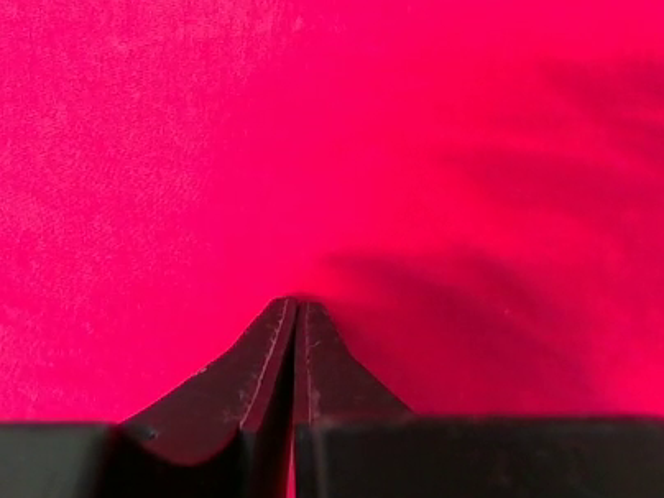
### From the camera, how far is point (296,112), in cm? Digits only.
13.9

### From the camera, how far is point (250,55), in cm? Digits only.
13.8

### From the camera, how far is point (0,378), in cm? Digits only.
16.6

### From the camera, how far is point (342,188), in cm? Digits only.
14.0

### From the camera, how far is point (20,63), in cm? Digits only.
14.8

